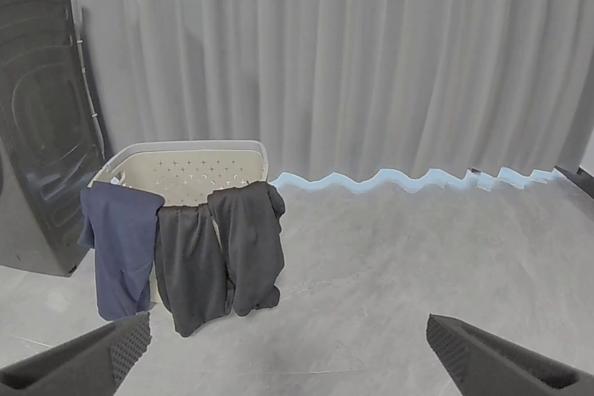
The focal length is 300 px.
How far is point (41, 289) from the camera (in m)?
0.715
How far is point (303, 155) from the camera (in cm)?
119.1
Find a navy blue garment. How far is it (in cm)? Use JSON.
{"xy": [121, 216], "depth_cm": 52.4}
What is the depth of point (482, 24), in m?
0.923
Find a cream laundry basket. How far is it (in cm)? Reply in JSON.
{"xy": [183, 173], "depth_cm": 79.5}
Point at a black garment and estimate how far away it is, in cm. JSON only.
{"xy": [190, 268], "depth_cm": 56.0}
